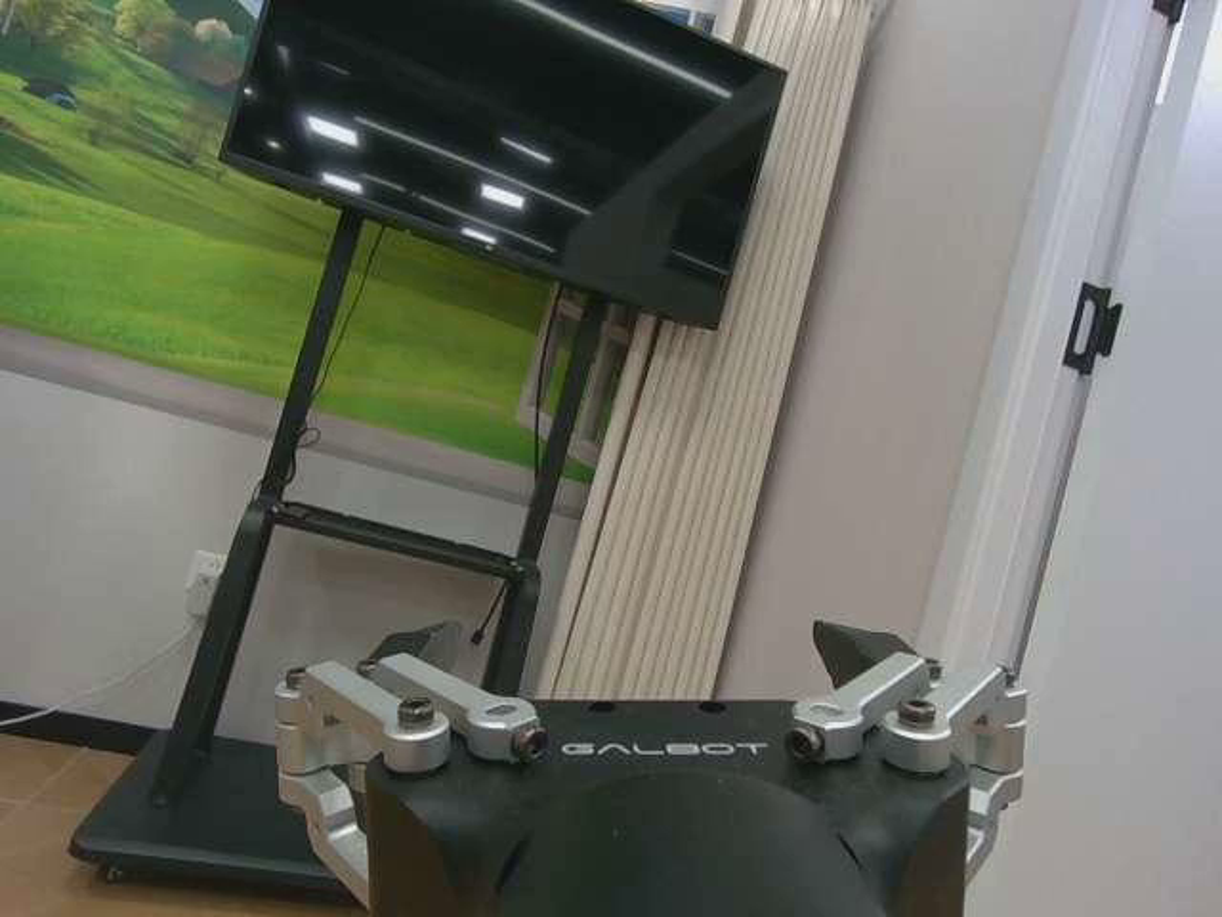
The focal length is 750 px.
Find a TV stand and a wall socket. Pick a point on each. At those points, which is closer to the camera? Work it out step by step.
TV stand: pixel (172, 816), depth ~ 122.4 cm
Wall socket: pixel (205, 568), depth ~ 155.0 cm
Compare the depths: 122.4 < 155.0
Answer: TV stand
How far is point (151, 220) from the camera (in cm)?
151.3
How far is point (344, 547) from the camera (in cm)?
161.7
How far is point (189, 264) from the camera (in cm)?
153.1
